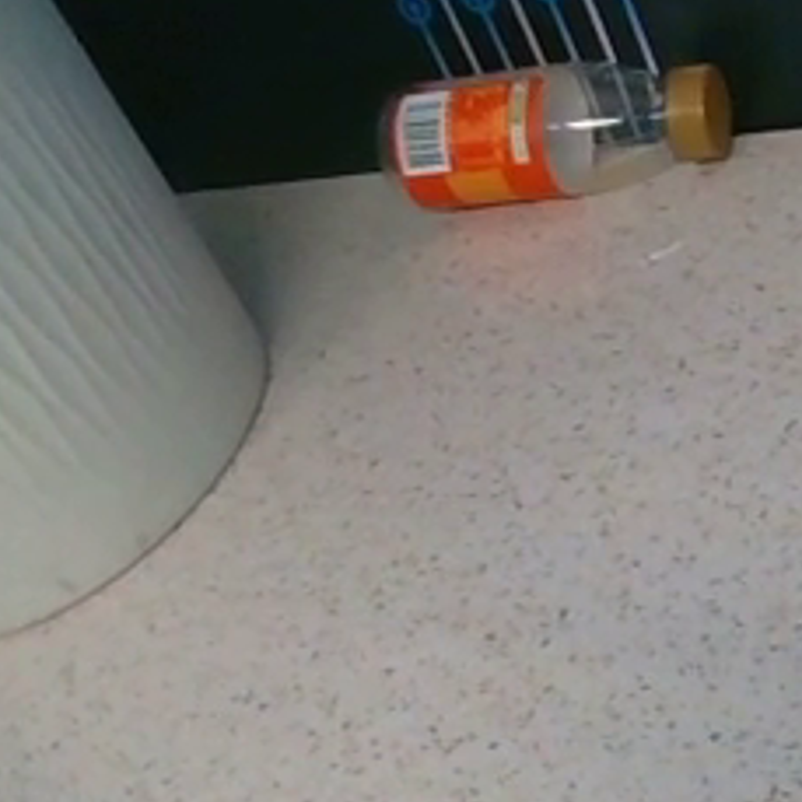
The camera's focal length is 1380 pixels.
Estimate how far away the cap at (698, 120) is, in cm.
57.3
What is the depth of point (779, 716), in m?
0.398
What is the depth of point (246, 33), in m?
0.697
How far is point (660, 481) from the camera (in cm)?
48.4
